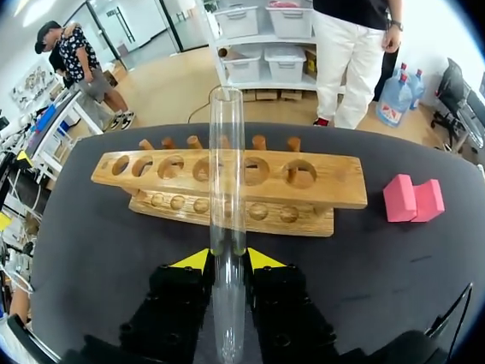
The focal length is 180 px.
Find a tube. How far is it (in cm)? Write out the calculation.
Position in the image: (226, 140)
Endpoints: (210, 226), (245, 226)
Size in pixels = 245 - 210 = 35 px
True size: about 1.9 cm
Distance from the camera = focal length * true size / size in pixels = 180 * 1.9 / 35 = 9.8 cm
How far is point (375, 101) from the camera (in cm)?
118.4
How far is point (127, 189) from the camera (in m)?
0.18
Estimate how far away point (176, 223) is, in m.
0.20
